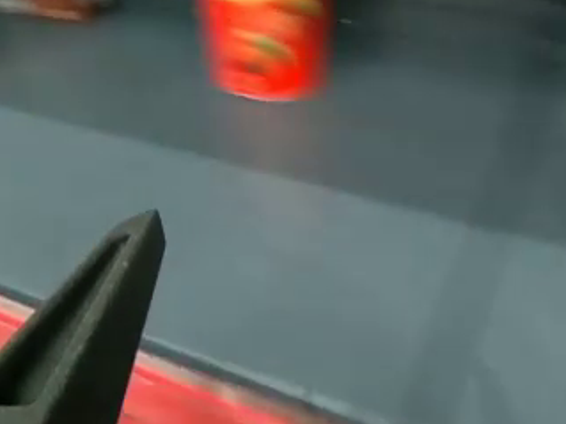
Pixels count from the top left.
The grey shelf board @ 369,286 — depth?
27.5 centimeters

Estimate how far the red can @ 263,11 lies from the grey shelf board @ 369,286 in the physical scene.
19.0 centimeters

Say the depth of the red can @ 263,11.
36.9 centimeters

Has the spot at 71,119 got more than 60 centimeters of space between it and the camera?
no

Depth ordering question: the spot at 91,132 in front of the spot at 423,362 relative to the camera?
no

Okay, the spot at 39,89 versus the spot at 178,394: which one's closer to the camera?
the spot at 178,394

